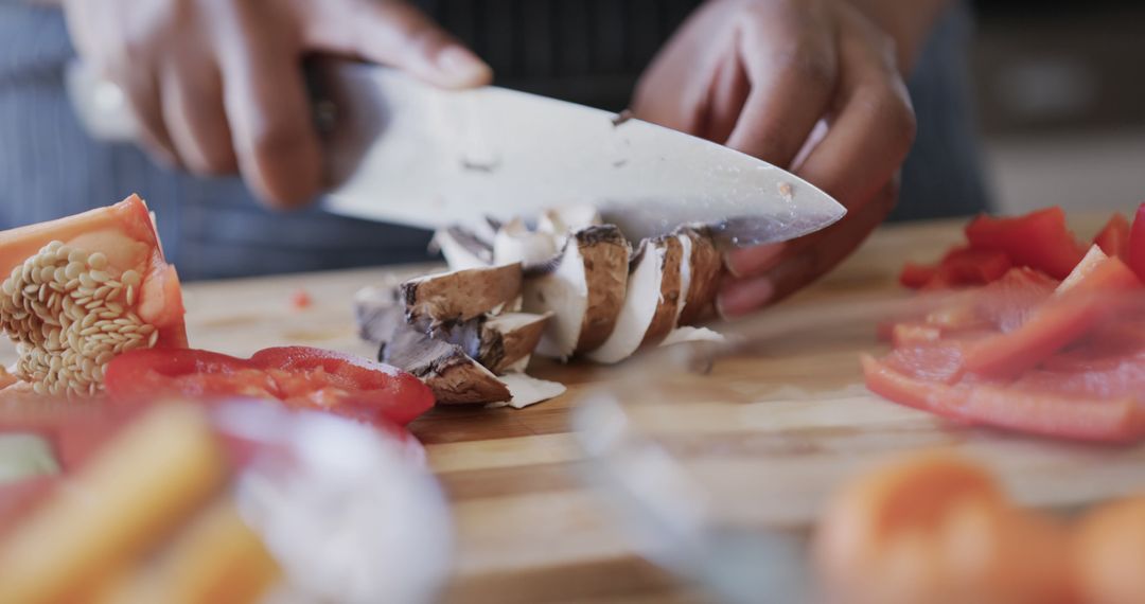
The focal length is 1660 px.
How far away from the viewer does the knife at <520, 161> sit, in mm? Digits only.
589
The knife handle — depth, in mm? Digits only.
722
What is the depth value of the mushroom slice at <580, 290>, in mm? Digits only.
512
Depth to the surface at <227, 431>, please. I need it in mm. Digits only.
391
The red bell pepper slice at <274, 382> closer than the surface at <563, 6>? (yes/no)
yes
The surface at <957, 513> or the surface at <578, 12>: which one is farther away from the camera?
surface at <578, 12>
